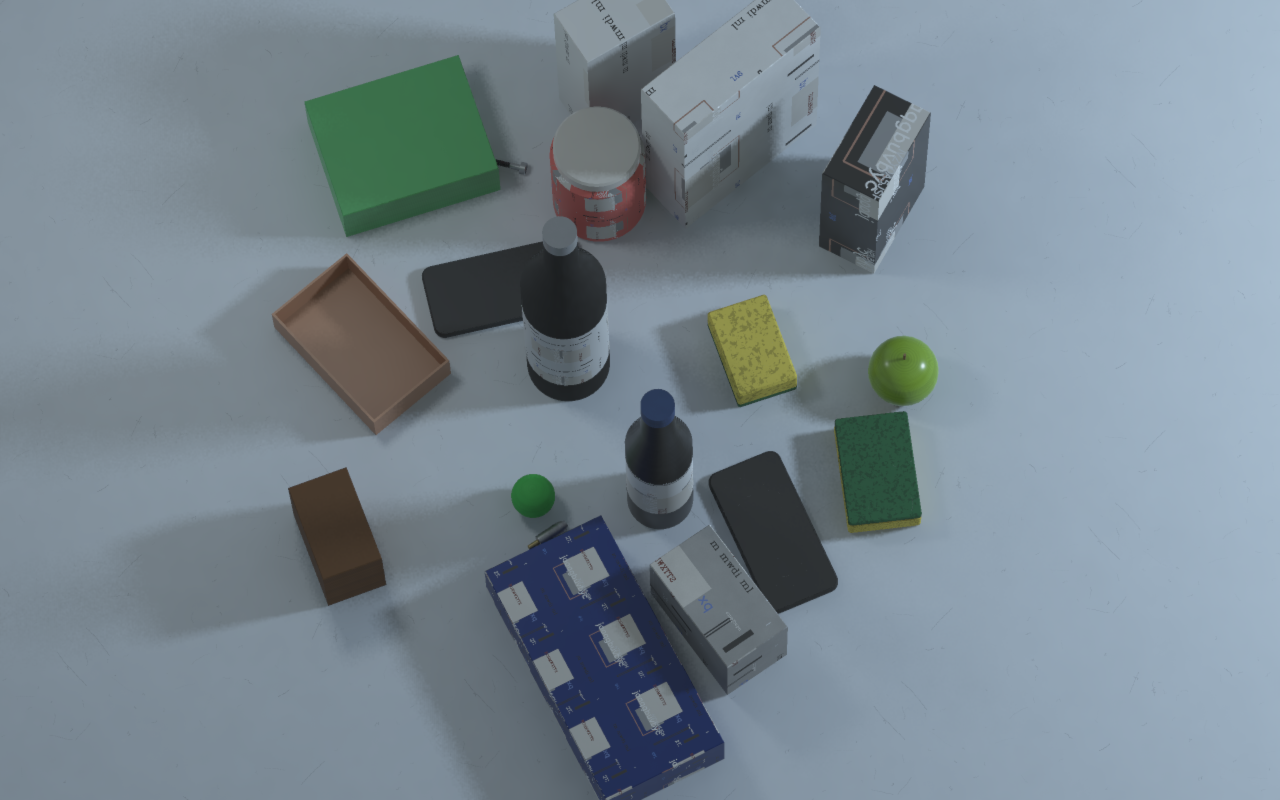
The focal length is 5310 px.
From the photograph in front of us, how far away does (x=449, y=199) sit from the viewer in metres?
4.896

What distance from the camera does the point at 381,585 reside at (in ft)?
15.648

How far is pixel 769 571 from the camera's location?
4.765m

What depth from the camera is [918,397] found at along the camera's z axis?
4.795 m

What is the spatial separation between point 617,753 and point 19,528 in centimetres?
59.1

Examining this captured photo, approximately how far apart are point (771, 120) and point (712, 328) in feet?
0.646

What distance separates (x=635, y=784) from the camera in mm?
4651

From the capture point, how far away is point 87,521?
15.748 ft

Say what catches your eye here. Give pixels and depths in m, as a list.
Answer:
- tray (361, 344): 4.856 m

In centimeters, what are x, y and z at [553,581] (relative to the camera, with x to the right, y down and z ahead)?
(-7.7, 16.1, 472.1)

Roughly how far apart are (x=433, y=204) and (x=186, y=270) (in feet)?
0.772

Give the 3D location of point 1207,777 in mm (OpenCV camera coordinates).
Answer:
(502, 334, 4697)

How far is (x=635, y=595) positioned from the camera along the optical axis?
15.471 ft

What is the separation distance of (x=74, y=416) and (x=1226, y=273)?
1.062m

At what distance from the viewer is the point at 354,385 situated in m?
4.842
